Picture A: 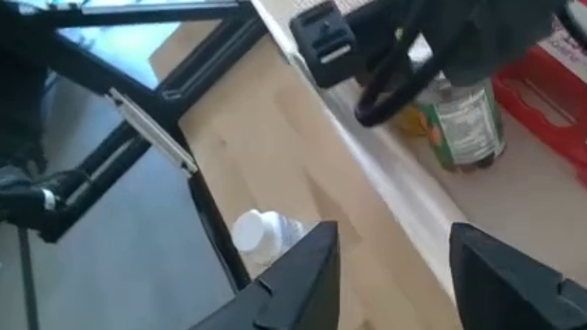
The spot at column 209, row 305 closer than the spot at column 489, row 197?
no
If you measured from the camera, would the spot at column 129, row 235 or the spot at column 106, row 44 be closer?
the spot at column 106, row 44
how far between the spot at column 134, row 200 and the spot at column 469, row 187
190.5 centimetres
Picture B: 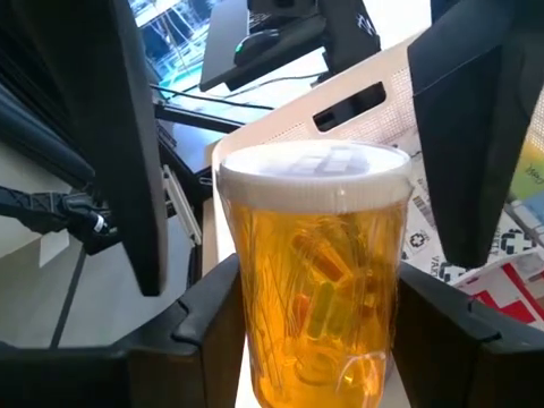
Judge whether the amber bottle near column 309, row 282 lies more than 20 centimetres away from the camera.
no
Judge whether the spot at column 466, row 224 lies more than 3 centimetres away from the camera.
yes
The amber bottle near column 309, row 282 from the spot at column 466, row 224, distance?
4.1 centimetres
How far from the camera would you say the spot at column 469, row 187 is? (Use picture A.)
40.8 centimetres
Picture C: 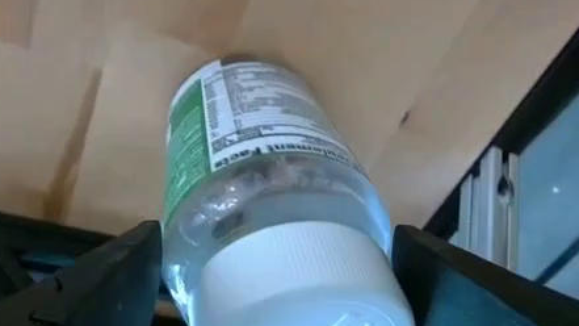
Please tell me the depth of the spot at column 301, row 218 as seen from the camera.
9.0 centimetres
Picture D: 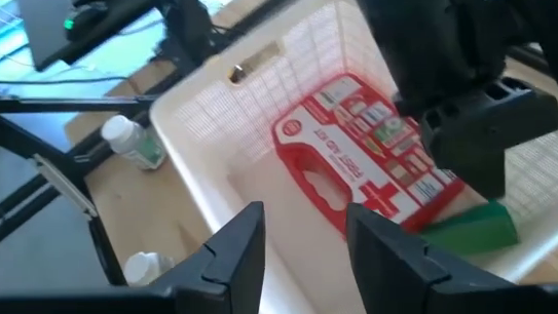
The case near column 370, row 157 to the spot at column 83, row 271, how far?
161.3 centimetres
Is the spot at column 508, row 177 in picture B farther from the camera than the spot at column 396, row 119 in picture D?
no
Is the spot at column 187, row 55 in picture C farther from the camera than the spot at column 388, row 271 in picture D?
yes
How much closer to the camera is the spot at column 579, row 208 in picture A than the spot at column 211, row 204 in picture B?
36.1 centimetres
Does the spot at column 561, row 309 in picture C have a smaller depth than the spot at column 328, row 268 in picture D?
yes
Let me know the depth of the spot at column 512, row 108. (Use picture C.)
21.3 centimetres
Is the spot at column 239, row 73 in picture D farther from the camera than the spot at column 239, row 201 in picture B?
yes
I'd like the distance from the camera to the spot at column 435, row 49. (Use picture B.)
10.3 centimetres
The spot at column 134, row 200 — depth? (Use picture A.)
210.8 centimetres
